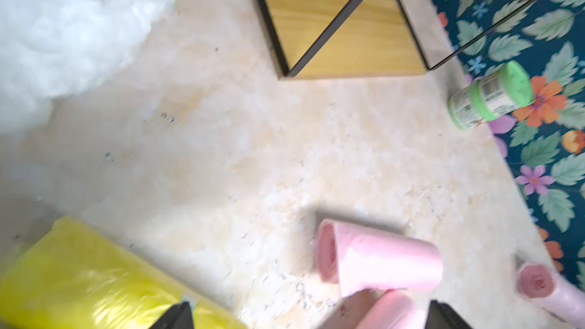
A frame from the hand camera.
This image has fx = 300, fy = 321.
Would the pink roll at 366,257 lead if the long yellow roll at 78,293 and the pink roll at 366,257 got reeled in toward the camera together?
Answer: No.
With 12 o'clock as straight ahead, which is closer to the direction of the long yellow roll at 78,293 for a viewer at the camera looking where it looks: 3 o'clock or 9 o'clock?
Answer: 9 o'clock.
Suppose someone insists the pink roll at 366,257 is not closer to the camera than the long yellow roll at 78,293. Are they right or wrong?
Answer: Right.
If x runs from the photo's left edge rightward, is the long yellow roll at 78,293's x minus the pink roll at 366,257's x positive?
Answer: No.
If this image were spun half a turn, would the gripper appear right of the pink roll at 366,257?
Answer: Yes.
